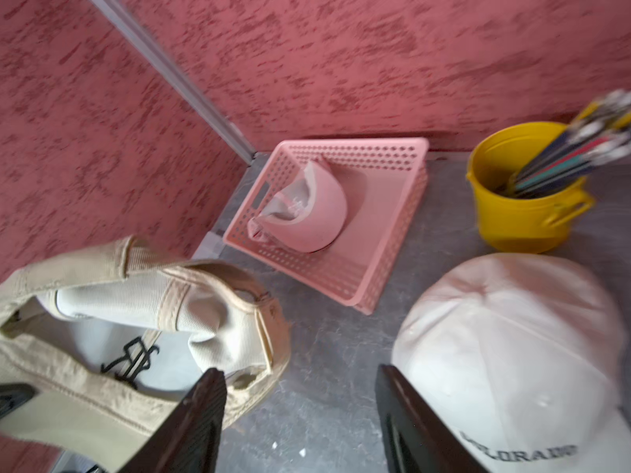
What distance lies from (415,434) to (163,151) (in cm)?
79.0

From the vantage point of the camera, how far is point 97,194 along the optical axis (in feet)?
1.929

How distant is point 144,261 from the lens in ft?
0.546

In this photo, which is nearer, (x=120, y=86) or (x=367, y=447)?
(x=367, y=447)

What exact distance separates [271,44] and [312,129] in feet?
0.644

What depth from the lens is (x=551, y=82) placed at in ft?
1.085

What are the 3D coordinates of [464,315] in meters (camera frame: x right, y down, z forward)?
(0.129, 0.064, 0.244)

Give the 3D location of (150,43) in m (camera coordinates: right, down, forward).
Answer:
(-0.391, -0.425, 0.590)

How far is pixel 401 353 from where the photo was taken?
0.299 metres

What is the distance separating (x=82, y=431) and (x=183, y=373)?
0.345 feet

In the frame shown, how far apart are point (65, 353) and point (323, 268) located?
355mm

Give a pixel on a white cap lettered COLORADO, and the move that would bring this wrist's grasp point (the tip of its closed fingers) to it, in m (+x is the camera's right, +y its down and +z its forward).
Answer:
(509, 348), offset (0.156, 0.032, 0.124)

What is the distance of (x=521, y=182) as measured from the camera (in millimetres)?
296

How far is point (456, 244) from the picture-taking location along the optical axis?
15.49 inches

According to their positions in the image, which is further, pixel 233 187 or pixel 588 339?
pixel 233 187

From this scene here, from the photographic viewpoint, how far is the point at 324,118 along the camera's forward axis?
0.568 m

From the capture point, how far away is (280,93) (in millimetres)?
561

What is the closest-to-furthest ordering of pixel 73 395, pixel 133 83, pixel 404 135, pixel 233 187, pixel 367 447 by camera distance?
pixel 73 395
pixel 367 447
pixel 404 135
pixel 133 83
pixel 233 187
